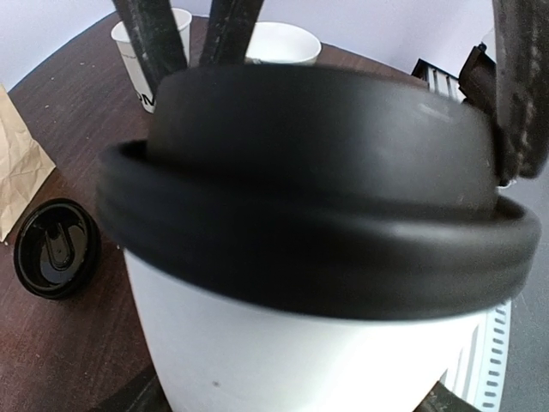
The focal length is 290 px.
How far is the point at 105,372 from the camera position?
18.0cm

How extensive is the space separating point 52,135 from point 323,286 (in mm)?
415

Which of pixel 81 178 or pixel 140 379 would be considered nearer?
pixel 140 379

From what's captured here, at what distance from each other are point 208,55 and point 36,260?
256 millimetres

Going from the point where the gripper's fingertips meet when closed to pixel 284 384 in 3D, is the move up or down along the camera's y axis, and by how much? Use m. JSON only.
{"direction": "up", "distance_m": 0.024}

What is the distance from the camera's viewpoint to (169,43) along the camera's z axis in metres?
0.061

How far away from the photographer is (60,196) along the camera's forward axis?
9.82 inches

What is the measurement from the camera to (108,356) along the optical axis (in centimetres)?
18.7

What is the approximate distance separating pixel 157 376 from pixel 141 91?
1.036 feet

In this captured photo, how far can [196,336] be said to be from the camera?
0.149ft

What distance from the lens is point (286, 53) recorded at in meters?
0.359

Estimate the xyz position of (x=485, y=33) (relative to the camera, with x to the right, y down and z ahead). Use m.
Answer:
(0.368, -0.327, 0.362)

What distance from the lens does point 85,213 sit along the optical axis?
21.0cm

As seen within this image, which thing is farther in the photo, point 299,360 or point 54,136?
point 54,136

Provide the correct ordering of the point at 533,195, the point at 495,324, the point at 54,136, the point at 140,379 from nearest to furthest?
the point at 140,379
the point at 495,324
the point at 54,136
the point at 533,195

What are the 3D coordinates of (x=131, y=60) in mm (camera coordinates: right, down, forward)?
(-156, -160, 243)

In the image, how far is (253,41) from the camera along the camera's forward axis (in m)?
0.346

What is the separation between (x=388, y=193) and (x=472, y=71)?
0.331 m

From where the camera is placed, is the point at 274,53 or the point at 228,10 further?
the point at 274,53

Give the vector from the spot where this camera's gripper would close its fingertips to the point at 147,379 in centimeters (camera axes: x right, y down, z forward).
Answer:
(-4.0, -0.5, -2.5)

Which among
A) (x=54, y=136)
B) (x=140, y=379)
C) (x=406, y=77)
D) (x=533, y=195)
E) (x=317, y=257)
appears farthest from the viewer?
(x=406, y=77)

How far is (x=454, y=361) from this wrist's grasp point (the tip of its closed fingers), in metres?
0.215

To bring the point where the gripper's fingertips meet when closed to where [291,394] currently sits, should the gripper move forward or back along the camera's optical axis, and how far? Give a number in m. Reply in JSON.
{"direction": "back", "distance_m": 0.048}

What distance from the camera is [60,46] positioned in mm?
414

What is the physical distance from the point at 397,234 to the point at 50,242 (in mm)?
287

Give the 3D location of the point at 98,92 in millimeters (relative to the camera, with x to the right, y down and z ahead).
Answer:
(-266, -177, 334)

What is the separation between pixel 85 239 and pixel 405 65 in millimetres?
591
